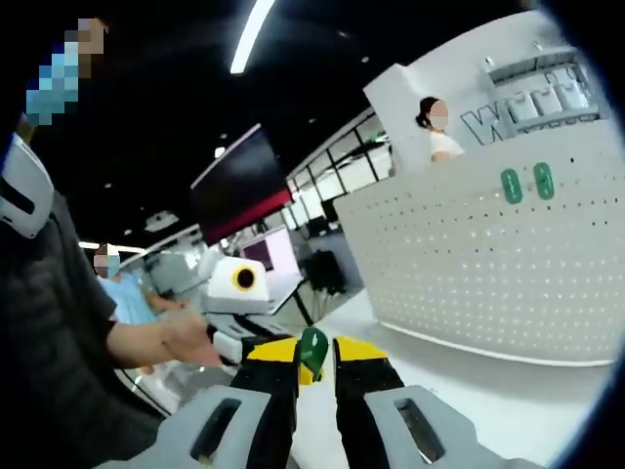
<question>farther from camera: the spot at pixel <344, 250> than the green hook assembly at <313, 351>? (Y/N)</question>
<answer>Y</answer>
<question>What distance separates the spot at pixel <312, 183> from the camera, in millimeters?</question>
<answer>5361 mm or so.</answer>
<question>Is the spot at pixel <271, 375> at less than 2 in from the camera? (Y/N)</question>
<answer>N</answer>
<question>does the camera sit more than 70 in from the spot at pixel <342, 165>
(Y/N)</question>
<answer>Y</answer>
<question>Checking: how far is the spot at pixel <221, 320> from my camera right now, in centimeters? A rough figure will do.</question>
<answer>Approximately 18 cm.</answer>
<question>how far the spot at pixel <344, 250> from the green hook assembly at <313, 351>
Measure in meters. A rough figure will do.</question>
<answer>Looks like 2.47 m.</answer>
